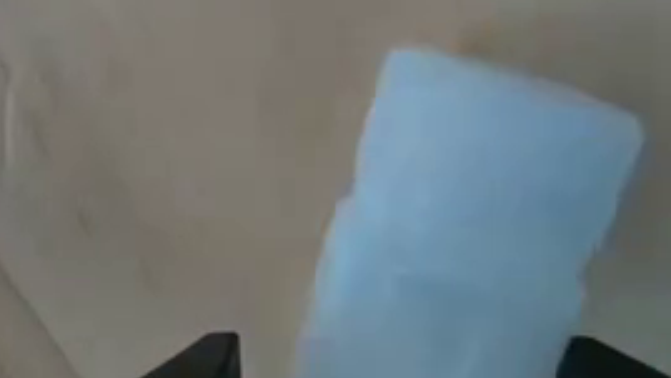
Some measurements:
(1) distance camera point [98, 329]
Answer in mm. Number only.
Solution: 129
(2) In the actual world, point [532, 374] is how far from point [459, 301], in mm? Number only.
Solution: 14
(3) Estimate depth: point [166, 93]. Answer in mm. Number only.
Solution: 118
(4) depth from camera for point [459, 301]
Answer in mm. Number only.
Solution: 98
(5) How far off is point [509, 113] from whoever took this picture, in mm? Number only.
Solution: 95
